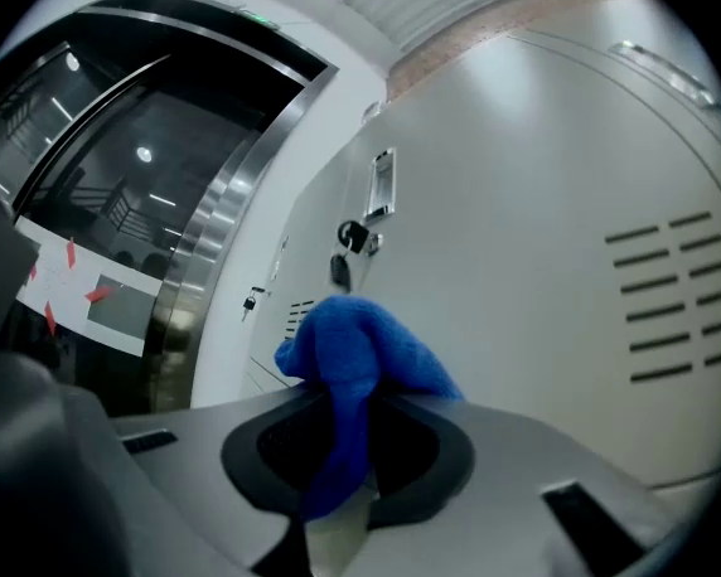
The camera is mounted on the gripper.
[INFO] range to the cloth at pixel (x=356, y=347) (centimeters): 8.4
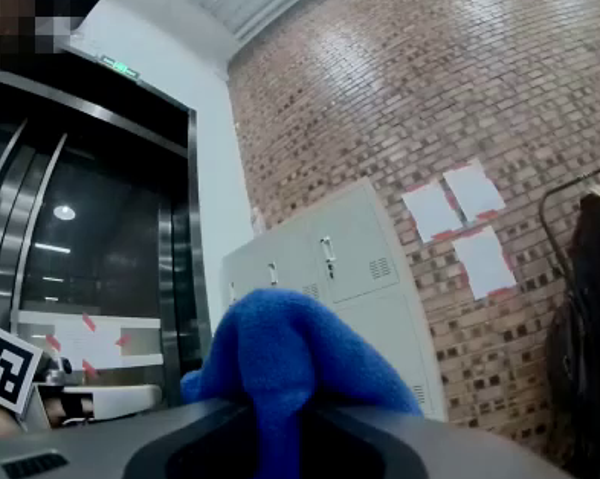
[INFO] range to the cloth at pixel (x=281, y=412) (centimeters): 7.1
